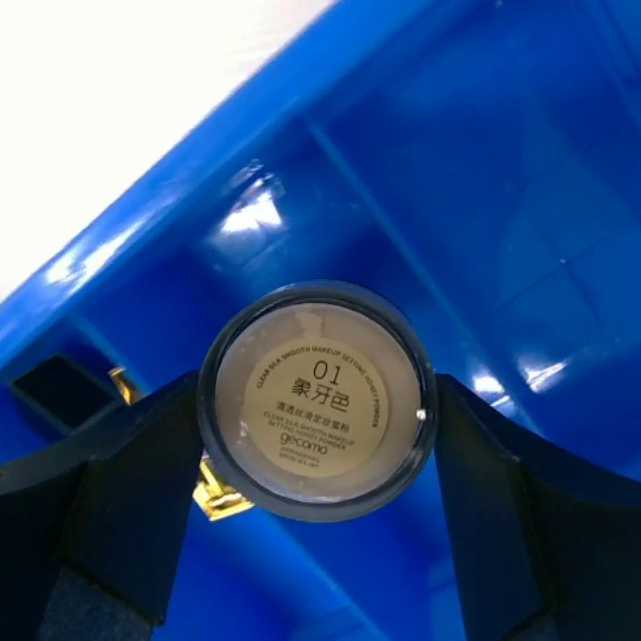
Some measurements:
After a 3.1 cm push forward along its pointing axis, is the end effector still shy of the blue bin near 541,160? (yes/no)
Yes
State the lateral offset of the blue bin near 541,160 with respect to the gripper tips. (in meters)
0.072 m to the right
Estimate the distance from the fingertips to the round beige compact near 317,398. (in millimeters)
Approx. 28 mm
